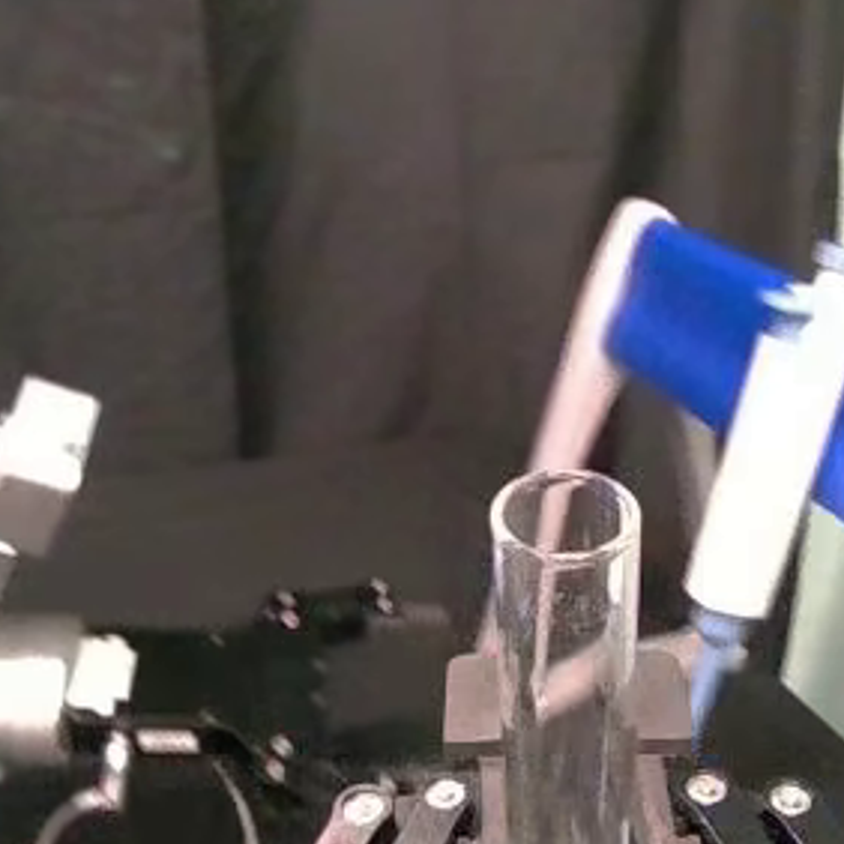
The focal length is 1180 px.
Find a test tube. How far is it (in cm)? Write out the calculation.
Location: (567, 531)
Endpoints: (501, 701), (630, 701)
Size in the image = 630 − 501 = 129 px
Actual size ≈ 1.5 cm
Distance = focal length × actual size / size in the image = 1180 × 1.5 / 129 = 13.7 cm
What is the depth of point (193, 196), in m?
0.827
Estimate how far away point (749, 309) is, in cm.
48.0
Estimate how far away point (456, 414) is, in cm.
97.3
